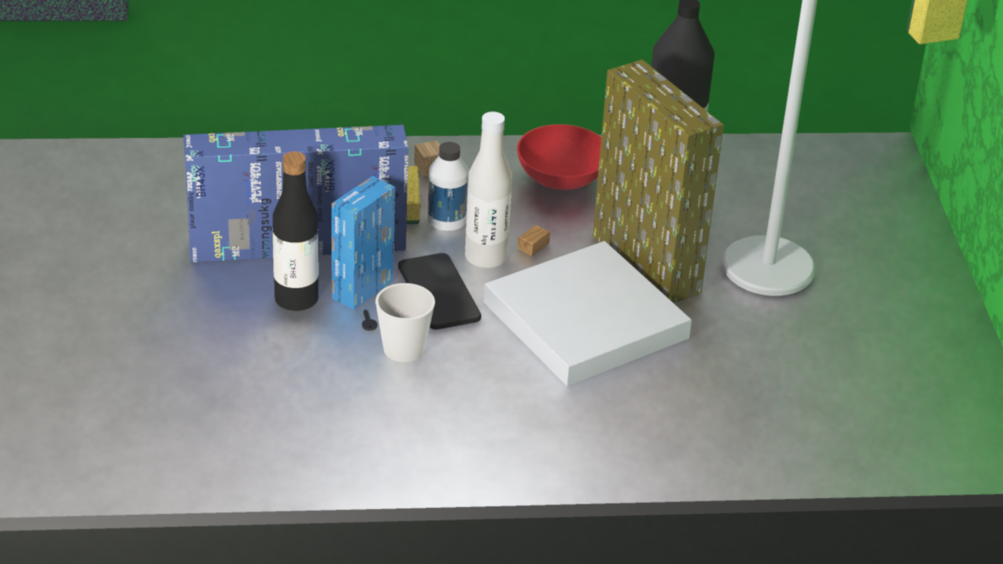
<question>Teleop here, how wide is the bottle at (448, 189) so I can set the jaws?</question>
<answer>0.2 feet.</answer>
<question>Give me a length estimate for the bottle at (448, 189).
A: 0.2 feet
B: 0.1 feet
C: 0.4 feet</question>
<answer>C</answer>
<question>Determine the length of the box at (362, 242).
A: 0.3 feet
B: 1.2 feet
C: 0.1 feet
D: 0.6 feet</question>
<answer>D</answer>
